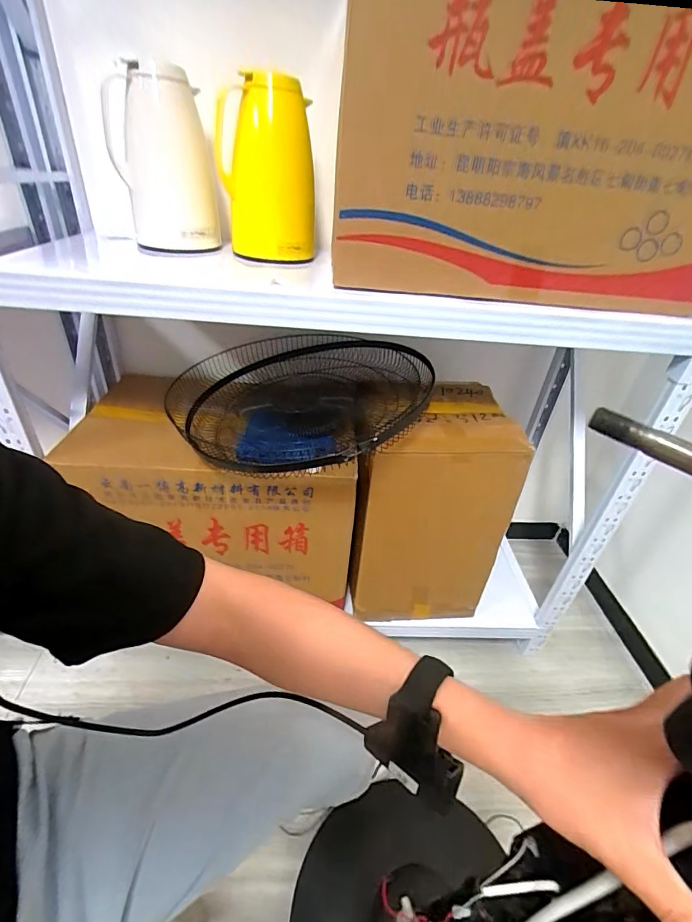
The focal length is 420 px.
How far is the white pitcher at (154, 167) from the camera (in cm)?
75.7
